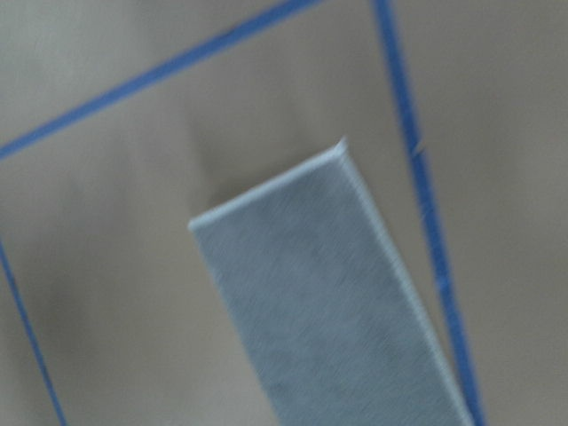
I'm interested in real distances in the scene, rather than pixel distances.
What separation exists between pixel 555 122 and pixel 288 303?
7.71 inches

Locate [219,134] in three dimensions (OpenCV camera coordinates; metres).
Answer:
(-0.046, -0.055, 0.290)

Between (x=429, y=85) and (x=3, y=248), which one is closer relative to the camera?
(x=429, y=85)

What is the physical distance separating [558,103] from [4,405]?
0.594 meters

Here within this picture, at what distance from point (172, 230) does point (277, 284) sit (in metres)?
0.097

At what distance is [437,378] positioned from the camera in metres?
0.264

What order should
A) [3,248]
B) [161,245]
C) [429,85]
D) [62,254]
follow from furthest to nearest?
[3,248]
[62,254]
[161,245]
[429,85]

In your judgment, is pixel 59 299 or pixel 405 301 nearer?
pixel 405 301

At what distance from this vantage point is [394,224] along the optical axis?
0.835 feet

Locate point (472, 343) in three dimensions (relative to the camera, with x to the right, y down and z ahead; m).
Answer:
(0.116, 0.082, 0.252)

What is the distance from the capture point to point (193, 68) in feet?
0.951

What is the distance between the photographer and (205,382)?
0.344m

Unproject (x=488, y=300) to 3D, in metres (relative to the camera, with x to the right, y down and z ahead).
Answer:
(0.122, 0.053, 0.243)

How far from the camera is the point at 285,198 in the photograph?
0.911 ft

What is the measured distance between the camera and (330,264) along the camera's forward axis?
275 millimetres

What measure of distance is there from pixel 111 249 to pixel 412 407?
10.53 inches

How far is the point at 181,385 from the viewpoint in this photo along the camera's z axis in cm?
35.5

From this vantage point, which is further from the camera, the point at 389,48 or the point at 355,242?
the point at 355,242

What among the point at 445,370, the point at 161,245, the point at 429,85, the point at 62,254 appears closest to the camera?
the point at 429,85

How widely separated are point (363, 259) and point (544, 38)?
157 millimetres

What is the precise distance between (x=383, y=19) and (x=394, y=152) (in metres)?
0.077

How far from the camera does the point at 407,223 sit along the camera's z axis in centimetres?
25.2

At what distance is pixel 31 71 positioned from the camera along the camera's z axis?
1.140ft
